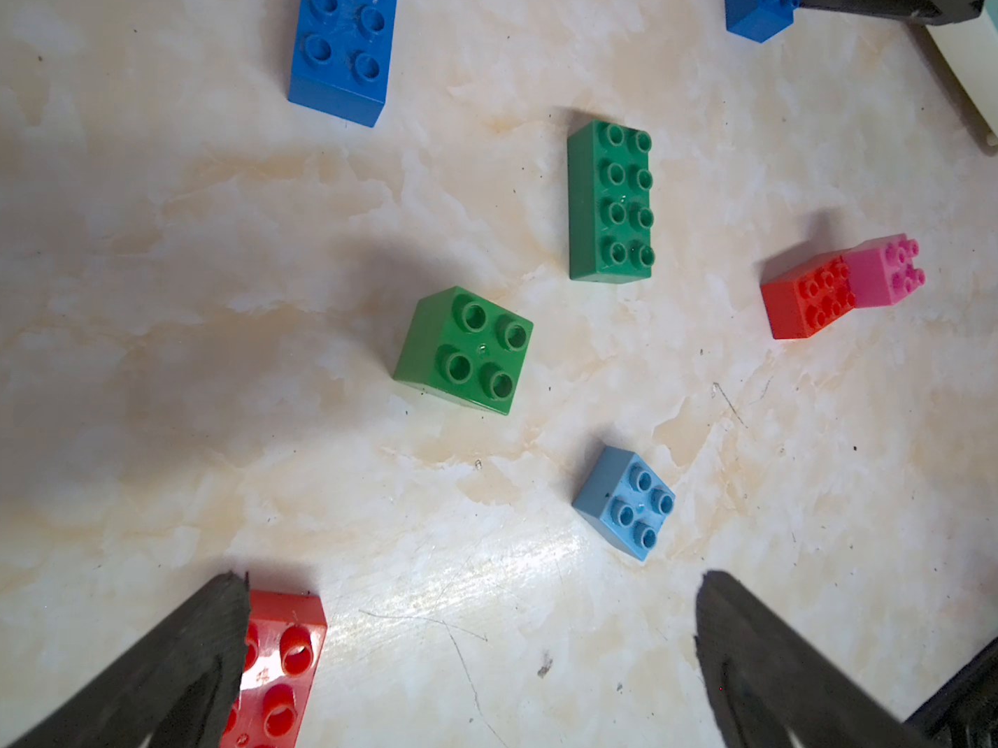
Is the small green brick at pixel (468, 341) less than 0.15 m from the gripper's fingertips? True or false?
True.
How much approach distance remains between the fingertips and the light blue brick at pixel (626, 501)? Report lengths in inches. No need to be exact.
3 in.
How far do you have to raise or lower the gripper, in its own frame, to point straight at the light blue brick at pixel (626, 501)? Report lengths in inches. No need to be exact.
Down 2 in.
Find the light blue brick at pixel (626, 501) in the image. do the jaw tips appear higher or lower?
Lower.
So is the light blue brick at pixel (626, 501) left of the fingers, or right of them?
Right.
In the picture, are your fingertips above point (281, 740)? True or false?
True.
